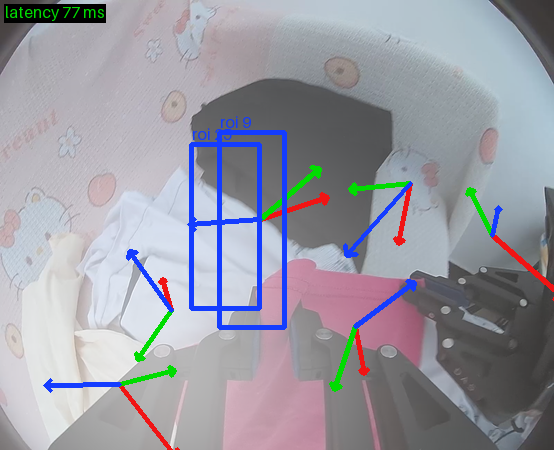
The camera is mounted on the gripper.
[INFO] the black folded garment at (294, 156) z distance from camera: 7.6 inches
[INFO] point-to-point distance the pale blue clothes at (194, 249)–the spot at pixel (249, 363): 5.8 inches
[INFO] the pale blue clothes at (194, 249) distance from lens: 7.5 inches
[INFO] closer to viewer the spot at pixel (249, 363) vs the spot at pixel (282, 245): The spot at pixel (249, 363)
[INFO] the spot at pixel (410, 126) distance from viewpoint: 9.4 inches
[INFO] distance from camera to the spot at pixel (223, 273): 7.1 inches
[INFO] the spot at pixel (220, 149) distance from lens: 7.9 inches
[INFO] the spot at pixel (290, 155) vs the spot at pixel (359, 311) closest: The spot at pixel (359, 311)
